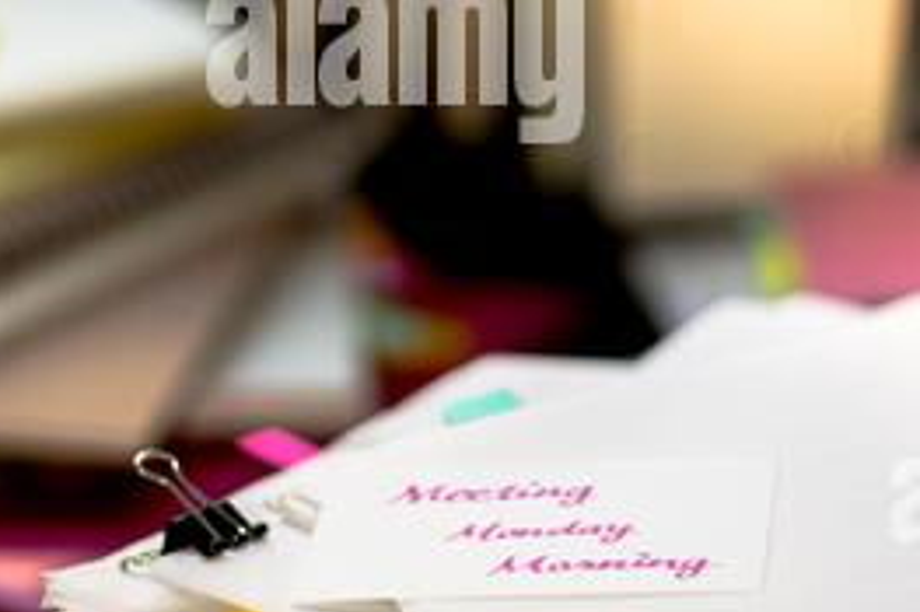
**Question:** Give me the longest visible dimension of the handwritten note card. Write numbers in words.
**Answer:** Eighty-six millimetres.

